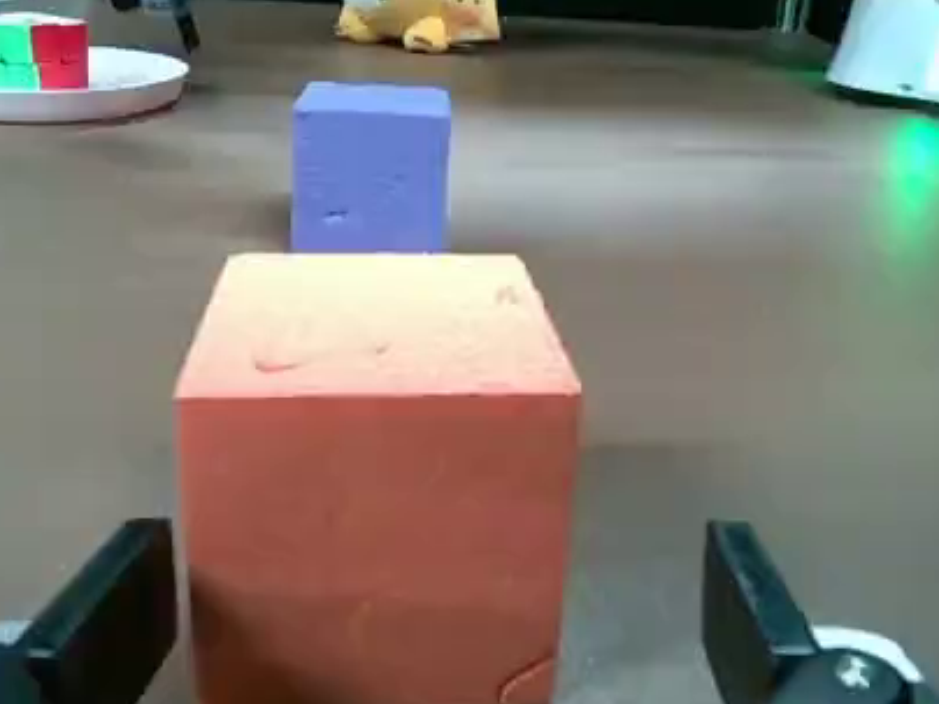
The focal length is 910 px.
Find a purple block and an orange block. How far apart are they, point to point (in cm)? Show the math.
Purple block: pixel (373, 142), depth ≈ 34.2 cm
Orange block: pixel (382, 405), depth ≈ 13.4 cm
Gap in the image plane ≈ 6.8 cm
Depth gap = 34.2 - 13.4 = 20.8 cm
Distance = √(gap in the image plane² + depth gap²) = √(6.8² + 20.8²) = 21.9 cm
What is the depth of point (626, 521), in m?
0.210
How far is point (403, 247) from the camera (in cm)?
35.8
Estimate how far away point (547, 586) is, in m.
0.150
